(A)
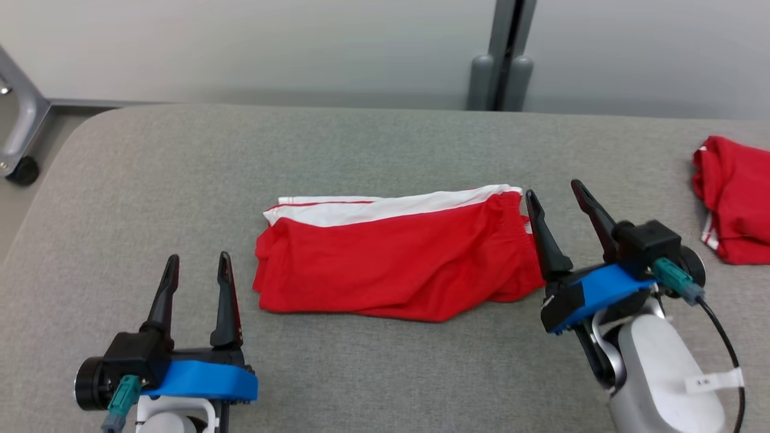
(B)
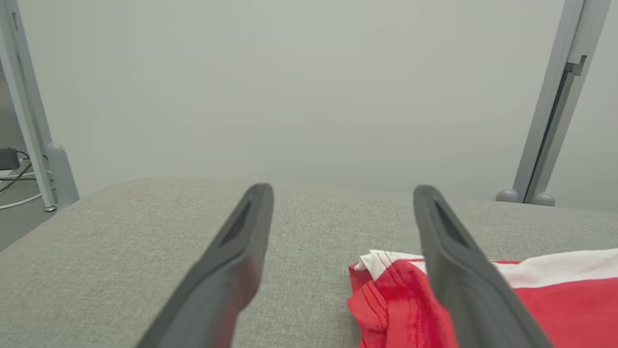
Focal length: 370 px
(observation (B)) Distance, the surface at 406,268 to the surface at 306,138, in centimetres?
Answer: Just about 50.8 centimetres.
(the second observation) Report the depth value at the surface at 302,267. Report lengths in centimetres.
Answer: 29.6 centimetres, roughly.
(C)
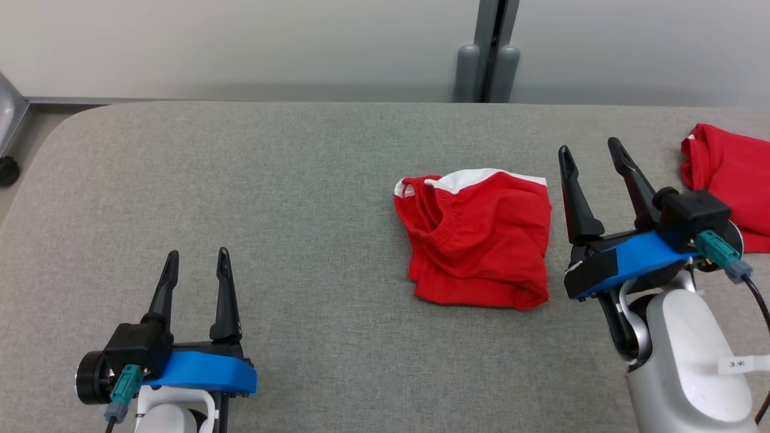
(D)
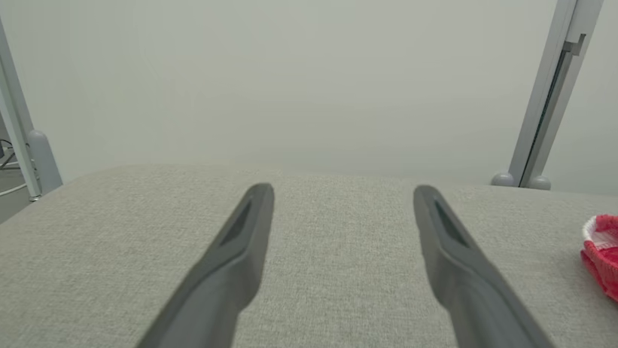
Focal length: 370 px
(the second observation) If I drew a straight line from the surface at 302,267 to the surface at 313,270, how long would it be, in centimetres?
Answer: I'd say 1.0 centimetres.
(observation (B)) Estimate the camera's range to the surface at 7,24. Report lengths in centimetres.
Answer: Looks like 76.6 centimetres.
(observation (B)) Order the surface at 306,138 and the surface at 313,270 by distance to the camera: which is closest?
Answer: The surface at 313,270 is nearer.
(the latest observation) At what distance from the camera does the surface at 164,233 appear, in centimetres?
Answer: Roughly 31.5 centimetres.
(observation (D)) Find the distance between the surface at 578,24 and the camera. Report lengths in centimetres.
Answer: Approximately 51.9 centimetres.
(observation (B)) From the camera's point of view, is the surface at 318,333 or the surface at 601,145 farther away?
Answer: The surface at 601,145 is more distant.
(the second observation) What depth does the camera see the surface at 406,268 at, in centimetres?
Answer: Around 22.2 centimetres.
